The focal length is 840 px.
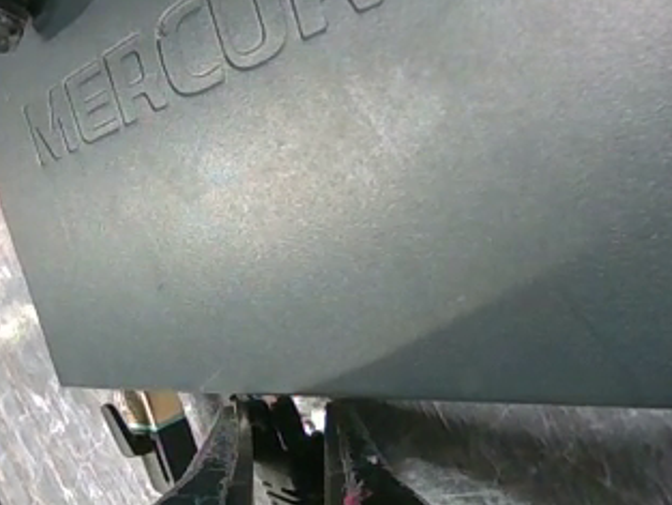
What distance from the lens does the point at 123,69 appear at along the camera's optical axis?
12.8 centimetres

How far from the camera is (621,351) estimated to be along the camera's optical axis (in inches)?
3.12

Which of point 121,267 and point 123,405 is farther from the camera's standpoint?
point 123,405

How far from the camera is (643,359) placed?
7.8 cm

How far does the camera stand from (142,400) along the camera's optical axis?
0.565ft

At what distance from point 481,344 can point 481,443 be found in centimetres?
4.4

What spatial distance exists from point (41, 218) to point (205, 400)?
0.054 metres

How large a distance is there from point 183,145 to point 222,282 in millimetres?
21

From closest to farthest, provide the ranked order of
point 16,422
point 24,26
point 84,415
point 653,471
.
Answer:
point 653,471
point 24,26
point 84,415
point 16,422

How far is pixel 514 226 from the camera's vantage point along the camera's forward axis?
0.085 metres

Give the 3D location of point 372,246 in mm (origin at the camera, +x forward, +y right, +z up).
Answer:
(100, 4, 1)

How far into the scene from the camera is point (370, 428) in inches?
5.84

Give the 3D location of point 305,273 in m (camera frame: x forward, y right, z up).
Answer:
(0.110, -0.004, -0.003)

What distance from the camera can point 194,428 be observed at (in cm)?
19.1

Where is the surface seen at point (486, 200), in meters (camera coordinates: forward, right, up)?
(0.086, 0.015, 0.005)

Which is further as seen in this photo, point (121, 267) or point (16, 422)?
point (16, 422)

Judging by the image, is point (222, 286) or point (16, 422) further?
point (16, 422)

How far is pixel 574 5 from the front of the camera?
74 millimetres

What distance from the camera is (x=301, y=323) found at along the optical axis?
0.371 feet

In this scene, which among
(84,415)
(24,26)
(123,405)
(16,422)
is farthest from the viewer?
(16,422)
